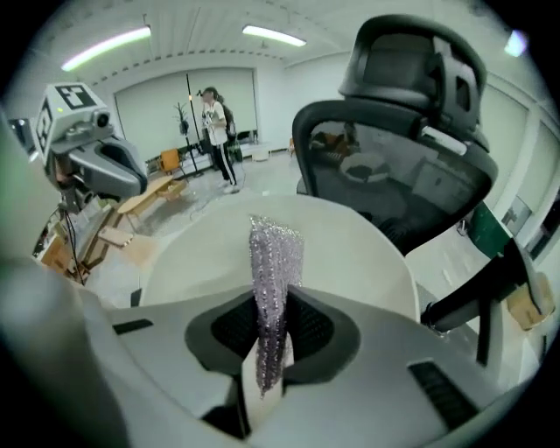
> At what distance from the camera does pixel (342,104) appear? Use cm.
15.9cm.
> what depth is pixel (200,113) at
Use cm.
244.9cm.
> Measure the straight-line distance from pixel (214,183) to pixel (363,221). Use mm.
2796mm.
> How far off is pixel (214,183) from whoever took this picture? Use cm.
246.7cm.
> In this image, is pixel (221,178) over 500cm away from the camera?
No.
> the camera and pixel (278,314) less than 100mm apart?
Yes.
